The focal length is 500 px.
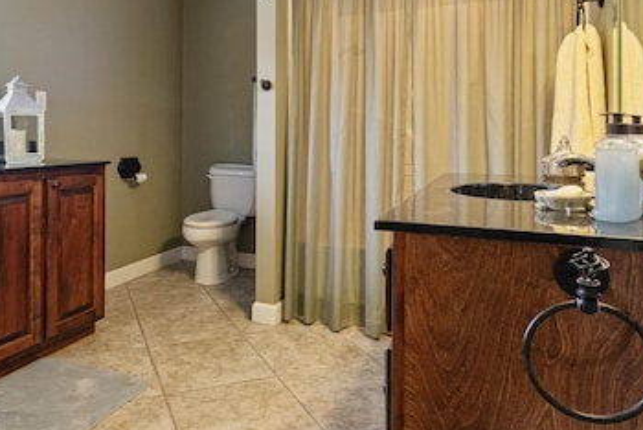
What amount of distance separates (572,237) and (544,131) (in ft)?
5.76

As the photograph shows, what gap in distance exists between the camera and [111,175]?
10.8 ft

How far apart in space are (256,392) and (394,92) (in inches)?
62.8

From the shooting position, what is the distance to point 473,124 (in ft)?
8.47

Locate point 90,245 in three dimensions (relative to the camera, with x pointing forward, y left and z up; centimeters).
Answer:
(245, 117, -15)

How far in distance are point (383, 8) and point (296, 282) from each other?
61.7 inches

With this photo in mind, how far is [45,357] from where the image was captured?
7.54 feet

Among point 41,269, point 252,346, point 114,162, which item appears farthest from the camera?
point 114,162

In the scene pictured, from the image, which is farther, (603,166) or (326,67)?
(326,67)

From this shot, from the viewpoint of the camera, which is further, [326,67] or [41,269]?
[326,67]

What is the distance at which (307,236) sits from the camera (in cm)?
284

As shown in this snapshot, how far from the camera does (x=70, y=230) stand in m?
2.32

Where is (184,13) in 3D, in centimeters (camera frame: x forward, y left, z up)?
(390, 114, 167)

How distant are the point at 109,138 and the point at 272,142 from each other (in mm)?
1277

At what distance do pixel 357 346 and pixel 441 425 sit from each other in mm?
1679

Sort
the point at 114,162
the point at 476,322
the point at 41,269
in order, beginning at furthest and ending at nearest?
the point at 114,162 → the point at 41,269 → the point at 476,322

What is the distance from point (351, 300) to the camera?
2864 millimetres

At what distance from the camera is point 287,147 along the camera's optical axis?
284 cm

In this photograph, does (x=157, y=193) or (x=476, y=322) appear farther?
(x=157, y=193)

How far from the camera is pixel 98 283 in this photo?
254 centimetres

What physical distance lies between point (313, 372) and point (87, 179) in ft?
4.63

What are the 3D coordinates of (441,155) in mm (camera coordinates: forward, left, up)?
(2651, -595, 319)

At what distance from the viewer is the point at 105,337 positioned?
2575 mm
